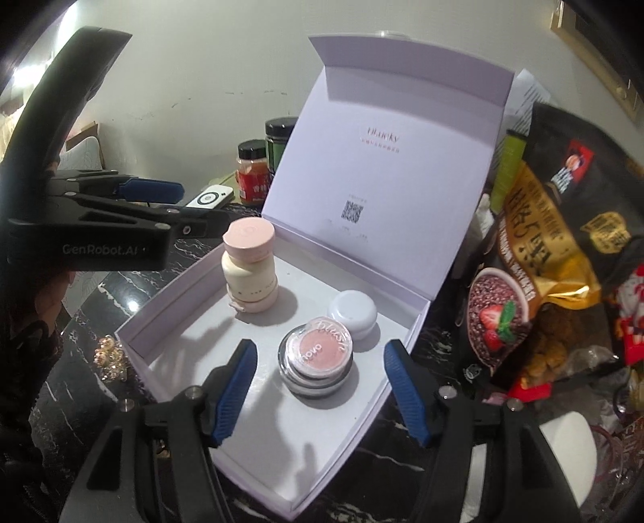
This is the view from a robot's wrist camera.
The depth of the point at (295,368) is 19.8 cm.
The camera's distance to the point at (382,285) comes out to 24.8 cm.
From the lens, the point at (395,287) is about 23.9 cm away.
